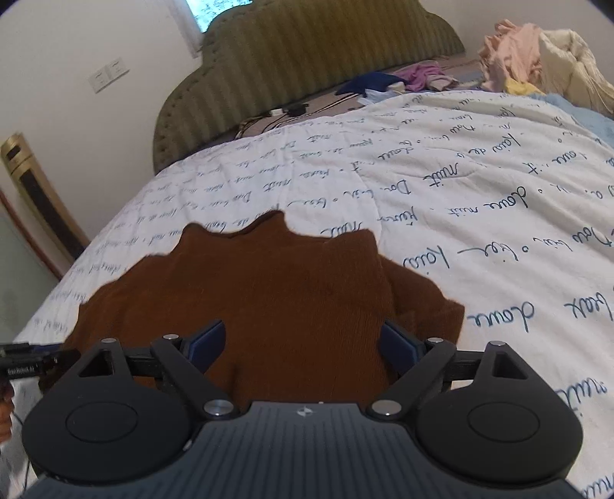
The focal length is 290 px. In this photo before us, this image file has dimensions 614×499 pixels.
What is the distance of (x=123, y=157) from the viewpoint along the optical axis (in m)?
1.006

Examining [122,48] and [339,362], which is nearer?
[339,362]

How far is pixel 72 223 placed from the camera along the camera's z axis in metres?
0.855

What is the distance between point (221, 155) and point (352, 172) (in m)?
0.349

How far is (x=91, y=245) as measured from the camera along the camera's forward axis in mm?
601

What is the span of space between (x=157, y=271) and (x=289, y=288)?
200 millimetres

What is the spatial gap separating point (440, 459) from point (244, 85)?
131.2 centimetres

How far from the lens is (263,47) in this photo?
1003 mm

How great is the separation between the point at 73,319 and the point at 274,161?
0.428 metres

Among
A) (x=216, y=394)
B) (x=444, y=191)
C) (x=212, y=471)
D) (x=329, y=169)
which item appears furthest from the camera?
(x=329, y=169)

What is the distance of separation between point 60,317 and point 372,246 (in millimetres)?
481

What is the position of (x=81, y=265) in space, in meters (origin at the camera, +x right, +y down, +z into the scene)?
(-0.452, 0.017, 0.456)

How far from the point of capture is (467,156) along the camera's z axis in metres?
0.290

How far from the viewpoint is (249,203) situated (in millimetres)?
405

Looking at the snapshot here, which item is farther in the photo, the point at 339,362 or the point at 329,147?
the point at 329,147

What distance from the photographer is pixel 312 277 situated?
9.43 inches

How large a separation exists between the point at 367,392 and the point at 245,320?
118 millimetres

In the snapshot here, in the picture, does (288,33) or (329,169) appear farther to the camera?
(288,33)

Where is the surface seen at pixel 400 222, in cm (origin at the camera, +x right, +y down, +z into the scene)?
(9.3, -3.3, 26.4)

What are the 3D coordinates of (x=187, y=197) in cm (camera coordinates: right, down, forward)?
(-21.3, -10.8, 49.0)

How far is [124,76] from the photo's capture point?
2.780 ft

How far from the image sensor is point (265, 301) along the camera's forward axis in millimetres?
237

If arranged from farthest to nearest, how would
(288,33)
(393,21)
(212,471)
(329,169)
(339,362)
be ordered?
1. (393,21)
2. (288,33)
3. (329,169)
4. (339,362)
5. (212,471)
